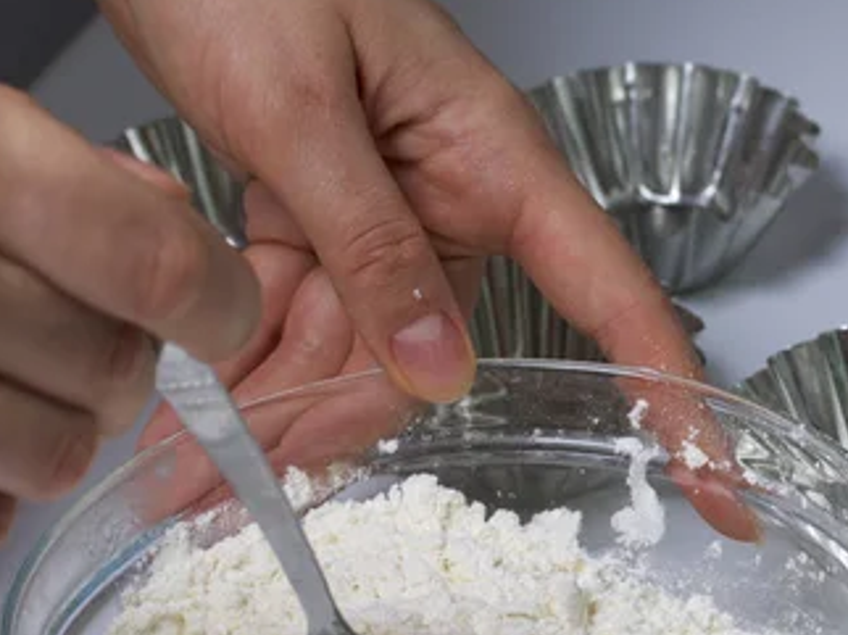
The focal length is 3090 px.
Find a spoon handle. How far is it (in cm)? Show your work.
Pixel: (246, 475)
Edges: (167, 346), (335, 623)
Apparent span = √((335 - 167)² + (623 - 346)²) = 324 px
Physical span ≈ 6.5 cm
Depth = focal length · physical span / apparent span = 3090 · 6.5 / 324 = 62.0 cm
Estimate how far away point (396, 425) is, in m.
0.743
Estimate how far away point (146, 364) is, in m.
0.600
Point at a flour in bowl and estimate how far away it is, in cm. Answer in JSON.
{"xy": [456, 612], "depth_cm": 68.4}
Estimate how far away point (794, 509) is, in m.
0.724
